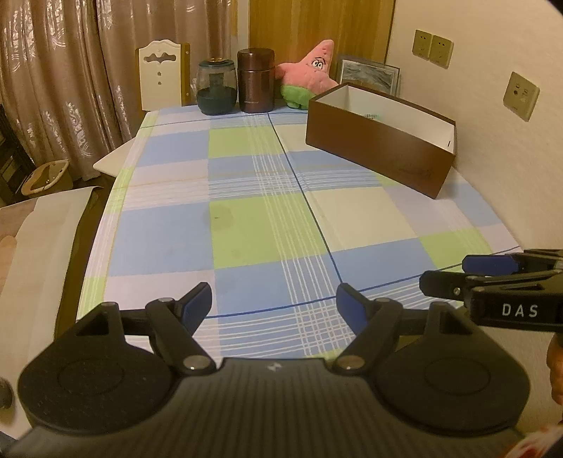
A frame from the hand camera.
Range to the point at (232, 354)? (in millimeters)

Approximately 284 millimeters.

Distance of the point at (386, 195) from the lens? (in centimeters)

Approximately 49.9 centimeters.

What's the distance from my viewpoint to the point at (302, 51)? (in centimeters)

Approximately 71.5 centimeters.

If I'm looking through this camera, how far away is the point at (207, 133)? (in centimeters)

Approximately 64.8 centimeters.

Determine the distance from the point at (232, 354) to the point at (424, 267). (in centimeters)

Approximately 32.3 centimeters.

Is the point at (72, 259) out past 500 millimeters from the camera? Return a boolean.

True

